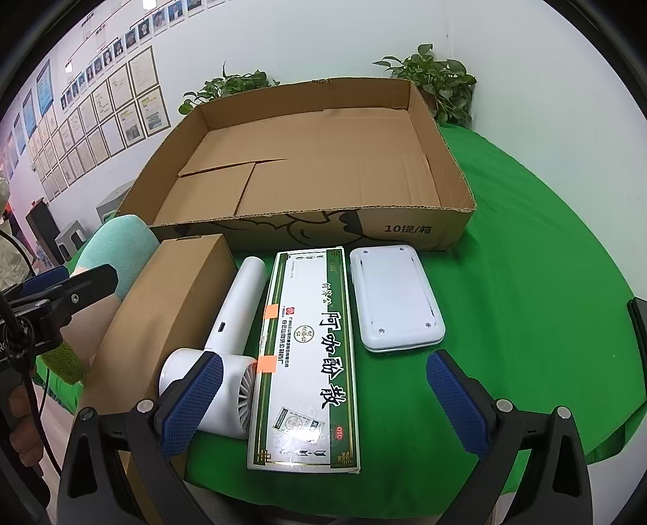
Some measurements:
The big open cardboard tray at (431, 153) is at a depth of 33.0 centimeters.
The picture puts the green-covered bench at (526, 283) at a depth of 22.8 centimeters.
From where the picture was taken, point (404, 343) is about 19.3 centimeters away.
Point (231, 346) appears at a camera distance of 18.0 centimeters.
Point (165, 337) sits 15.9 centimeters from the camera.
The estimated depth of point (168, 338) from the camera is 16.0 centimeters.
